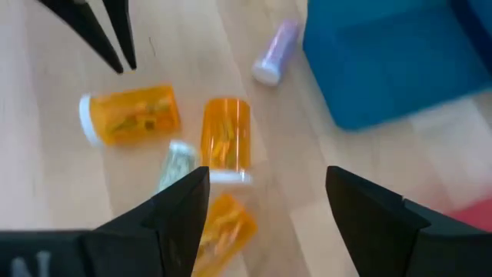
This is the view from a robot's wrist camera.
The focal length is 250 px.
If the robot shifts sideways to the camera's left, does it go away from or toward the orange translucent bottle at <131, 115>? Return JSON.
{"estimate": "toward"}
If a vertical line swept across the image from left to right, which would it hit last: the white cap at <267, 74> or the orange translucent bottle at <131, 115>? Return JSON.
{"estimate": "the white cap"}
